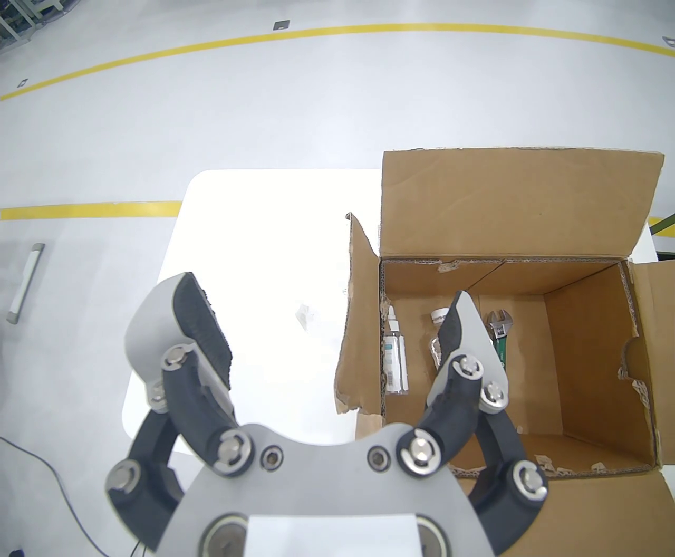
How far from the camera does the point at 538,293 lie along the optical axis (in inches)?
16.55

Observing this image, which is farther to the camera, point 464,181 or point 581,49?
point 581,49

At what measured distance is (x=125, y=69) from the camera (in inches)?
71.21

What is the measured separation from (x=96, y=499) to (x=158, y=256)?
1.099 meters

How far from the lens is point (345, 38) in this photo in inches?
63.44

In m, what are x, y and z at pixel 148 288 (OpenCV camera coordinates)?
(-0.888, 0.035, 1.210)

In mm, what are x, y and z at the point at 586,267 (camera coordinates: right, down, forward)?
(329, -19, 303)

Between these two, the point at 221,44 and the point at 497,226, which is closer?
the point at 497,226

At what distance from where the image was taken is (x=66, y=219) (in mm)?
1408

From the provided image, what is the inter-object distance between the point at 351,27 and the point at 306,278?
6.925 ft

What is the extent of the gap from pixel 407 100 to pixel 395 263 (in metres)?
1.497

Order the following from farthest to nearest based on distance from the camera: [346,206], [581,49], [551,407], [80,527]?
[581,49] > [80,527] > [346,206] > [551,407]

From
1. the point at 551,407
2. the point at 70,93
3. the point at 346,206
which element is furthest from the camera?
the point at 70,93

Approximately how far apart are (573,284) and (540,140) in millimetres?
1329

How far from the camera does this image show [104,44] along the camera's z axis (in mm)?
2004

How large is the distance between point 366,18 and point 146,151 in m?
1.749

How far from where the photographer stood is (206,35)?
1.808 metres

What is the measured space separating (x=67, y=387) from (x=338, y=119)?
193.9cm

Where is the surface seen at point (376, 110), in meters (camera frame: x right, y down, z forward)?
(0.262, -0.963, 1.388)

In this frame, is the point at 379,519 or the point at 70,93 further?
the point at 70,93

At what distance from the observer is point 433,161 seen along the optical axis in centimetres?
26.2

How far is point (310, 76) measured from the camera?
153.0 centimetres

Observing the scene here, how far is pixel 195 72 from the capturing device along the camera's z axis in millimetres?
1677
